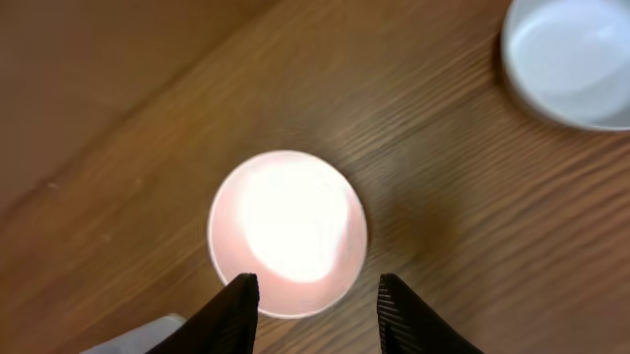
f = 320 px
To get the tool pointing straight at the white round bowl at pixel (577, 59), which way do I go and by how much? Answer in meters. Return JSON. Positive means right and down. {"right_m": 0.196, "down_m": -0.052}
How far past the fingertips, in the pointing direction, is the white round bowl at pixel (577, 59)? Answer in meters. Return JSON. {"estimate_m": 0.180}
